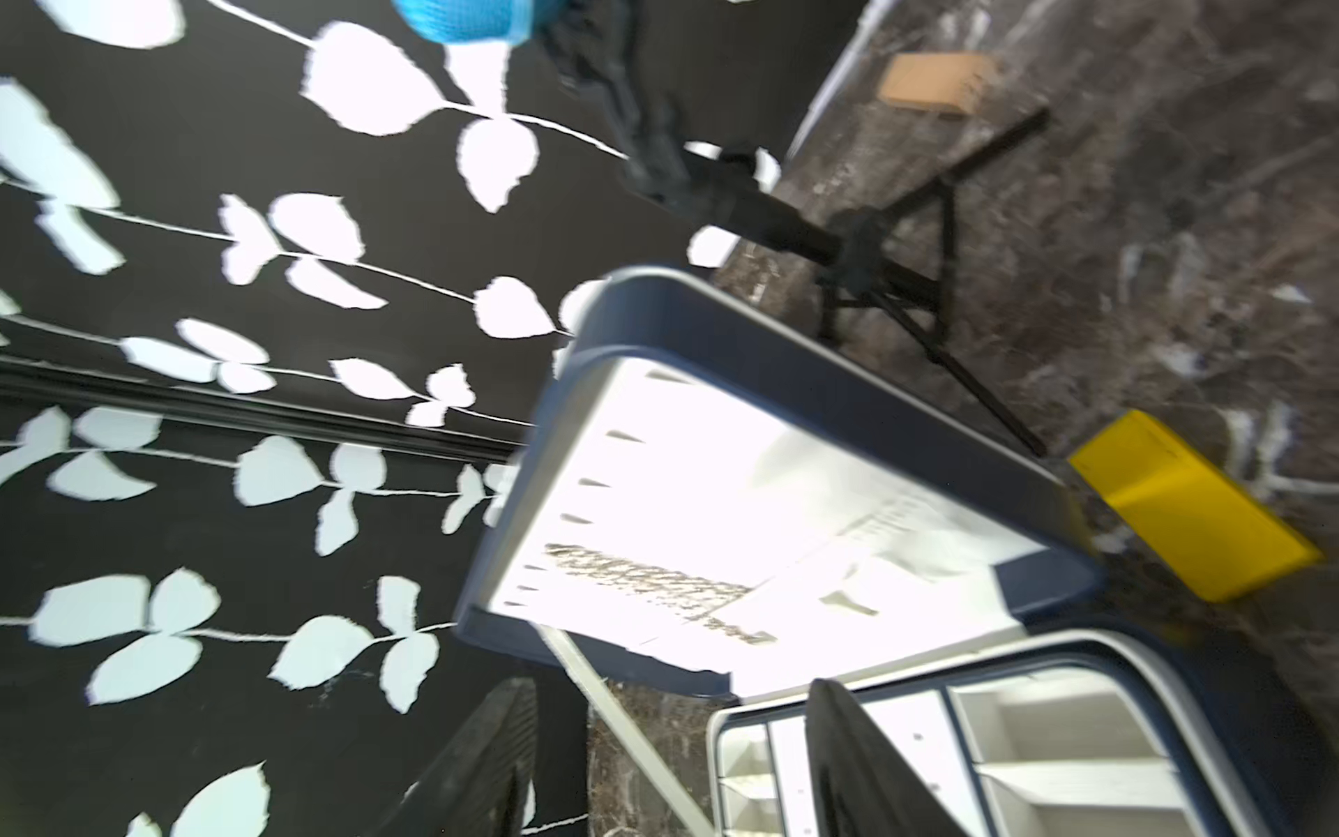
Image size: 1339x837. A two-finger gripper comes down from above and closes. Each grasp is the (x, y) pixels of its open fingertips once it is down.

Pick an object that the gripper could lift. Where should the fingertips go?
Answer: [[914, 129], [960, 38]]

